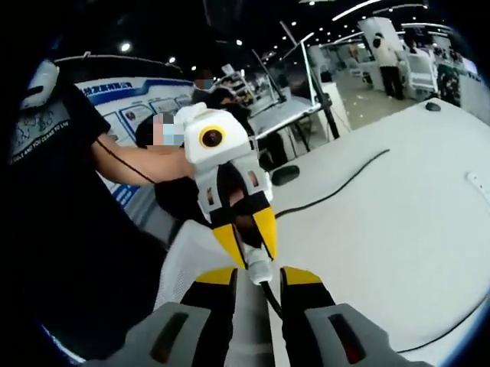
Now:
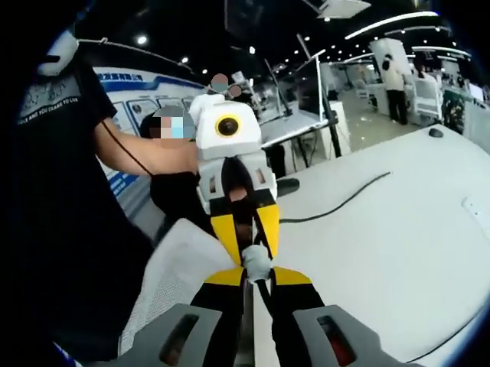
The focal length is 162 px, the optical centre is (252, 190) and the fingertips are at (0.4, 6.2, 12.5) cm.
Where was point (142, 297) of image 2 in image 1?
[162, 294]
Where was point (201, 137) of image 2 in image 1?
[189, 151]
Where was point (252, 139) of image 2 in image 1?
[240, 143]
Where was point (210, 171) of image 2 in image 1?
[205, 183]
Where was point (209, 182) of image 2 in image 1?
[206, 194]
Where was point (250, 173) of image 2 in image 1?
[244, 178]
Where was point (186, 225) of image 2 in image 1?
[194, 226]
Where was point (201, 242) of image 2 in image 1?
[210, 241]
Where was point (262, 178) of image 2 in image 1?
[256, 180]
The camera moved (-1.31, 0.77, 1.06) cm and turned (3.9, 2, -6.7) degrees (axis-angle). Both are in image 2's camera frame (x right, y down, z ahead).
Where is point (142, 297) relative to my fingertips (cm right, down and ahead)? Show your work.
Same point in image 1: (162, 294)
Lens distortion: too large to triangulate
Depth: about 17.2 cm
Right of the camera: about -17.9 cm
Down from the camera: about 17.4 cm
From the fingertips = (right, down, depth) - fingertips = (-17.9, 17.4, 17.2) - (0.4, 6.2, 12.5) = (-18.3, 11.2, 4.7) cm
Is that point where the fingertips would close? no
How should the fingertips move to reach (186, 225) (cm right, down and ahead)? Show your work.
Same point in image 1: (194, 226)
Lens distortion: small
Corrected for the turn = (194, 226) rotated by (-3.9, -2, 6.7) degrees = (182, 231)
Parallax in y = 231 - 225 = 6 px, too small to triangulate
Depth: about 31.2 cm
Right of the camera: about -13.7 cm
Down from the camera: about 7.3 cm
From the fingertips = (right, down, depth) - fingertips = (-13.7, 7.3, 31.2) - (0.4, 6.2, 12.5) = (-14.1, 1.1, 18.7) cm
Is that point where the fingertips would close? no
